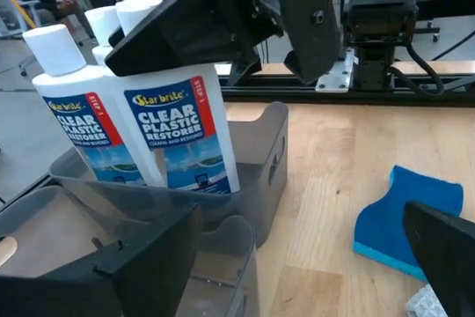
For someone standing behind the camera and facing the same way, is the white bottle seen at <169, 99> to their right or left of the blue sponge?
Left

Which way, right or left in the image, would the blue sponge be shoved if the white bottle seen at <169, 99> were pushed straight into it?
Right

